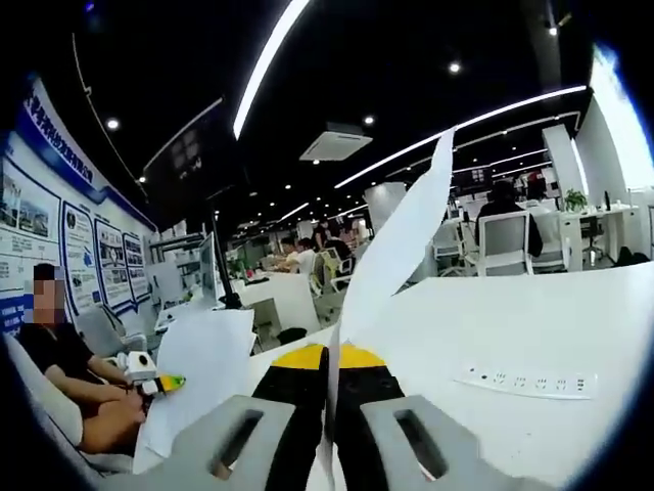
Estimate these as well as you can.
Depth order question: does the sheet at <204, 358> come after the surface at <301, 309> going away from the camera? Write 1 for yes and 0 for no.
0

what is distance of the surface at <306, 293> to the camera
Report lengths in m.
2.20 meters

how far away is the surface at <486, 324> from the sheet at <204, 358>
Report lengths in m.
0.59 meters

As seen in the photo, which lies farther from the camera: the surface at <337, 299> or the surface at <486, 324>?
the surface at <337, 299>

